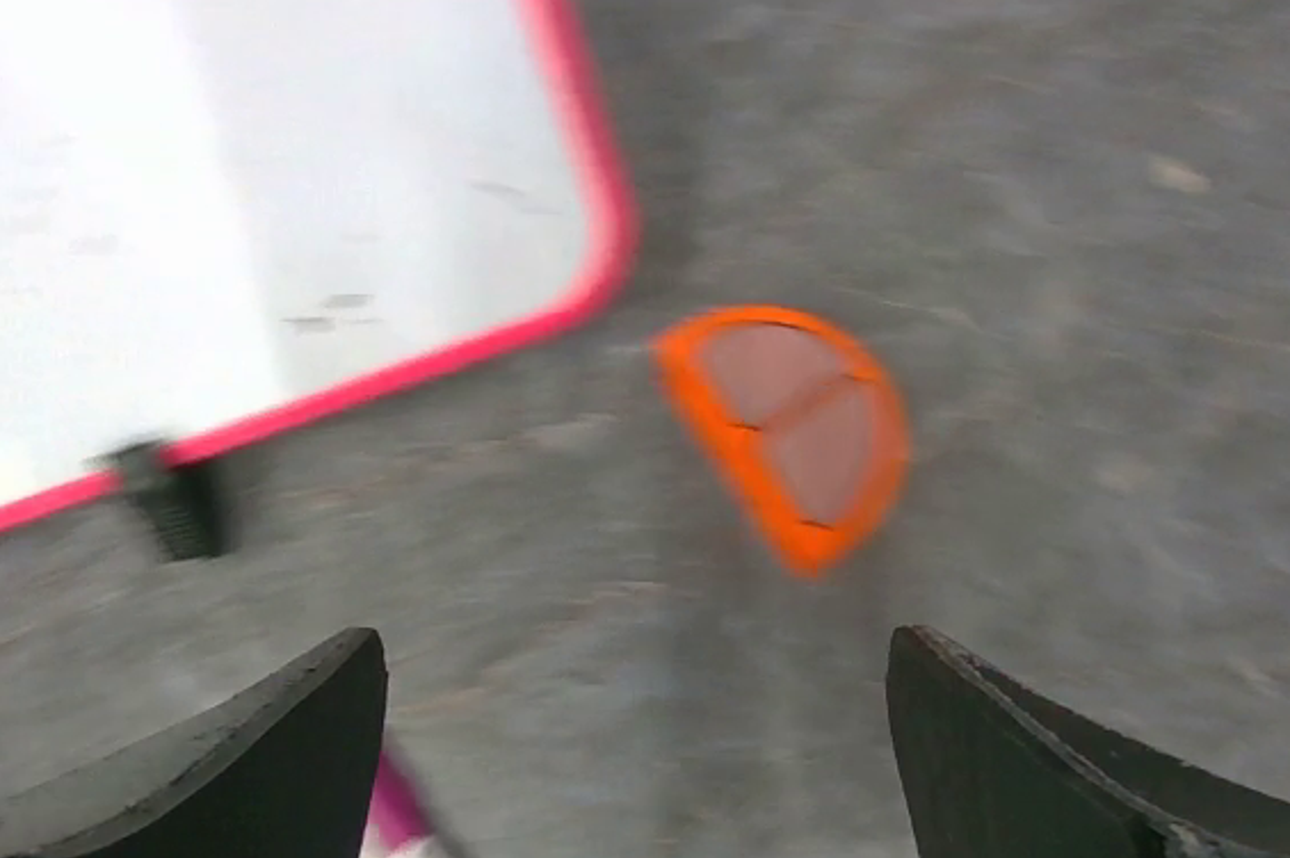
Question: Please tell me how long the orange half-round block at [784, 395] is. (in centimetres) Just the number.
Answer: 6.1

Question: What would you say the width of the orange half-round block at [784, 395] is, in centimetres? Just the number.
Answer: 4.2

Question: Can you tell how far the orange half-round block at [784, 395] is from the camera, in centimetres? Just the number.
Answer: 22.4

